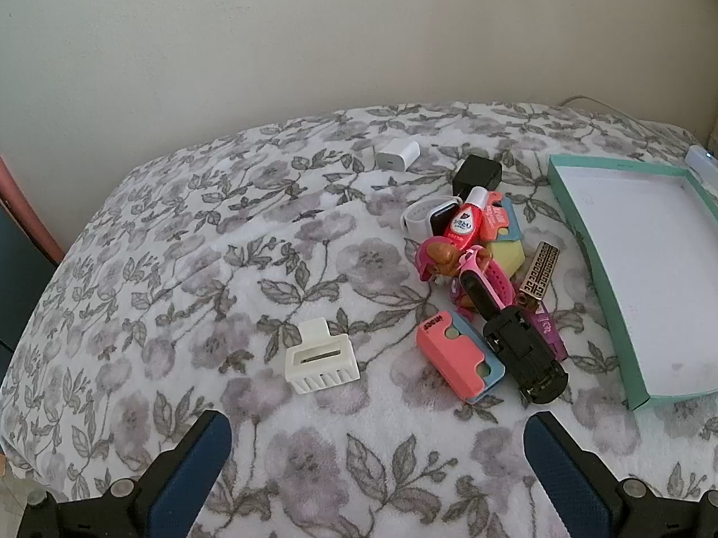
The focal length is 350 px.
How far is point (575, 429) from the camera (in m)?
0.210
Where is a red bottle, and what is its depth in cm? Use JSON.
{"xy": [466, 218], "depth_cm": 30.1}
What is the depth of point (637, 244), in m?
0.280
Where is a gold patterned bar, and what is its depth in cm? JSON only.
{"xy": [540, 275], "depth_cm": 25.9}
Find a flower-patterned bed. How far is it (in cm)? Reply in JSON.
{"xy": [320, 492], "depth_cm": 21.9}
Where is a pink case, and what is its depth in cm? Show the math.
Position in the image: (453, 351)
Opposite edges: (438, 371), (481, 336)
Apparent size = √((481 - 438)² + (371 - 336)²) = 55 px
Real size ≈ 4.1 cm
Depth = focal length × real size / apparent size = 350 × 4.1 / 55 = 26.1 cm
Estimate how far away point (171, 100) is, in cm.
56.4
